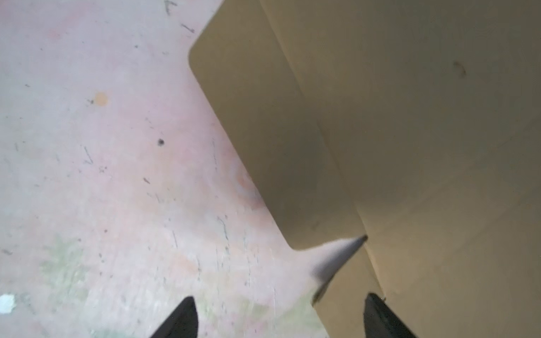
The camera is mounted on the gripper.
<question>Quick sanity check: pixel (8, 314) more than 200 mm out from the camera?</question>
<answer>No.</answer>
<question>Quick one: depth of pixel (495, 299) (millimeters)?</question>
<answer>Roughly 187 mm.</answer>
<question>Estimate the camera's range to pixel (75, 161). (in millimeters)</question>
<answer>Roughly 121 mm.</answer>
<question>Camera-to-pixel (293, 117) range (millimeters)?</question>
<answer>Roughly 136 mm.</answer>
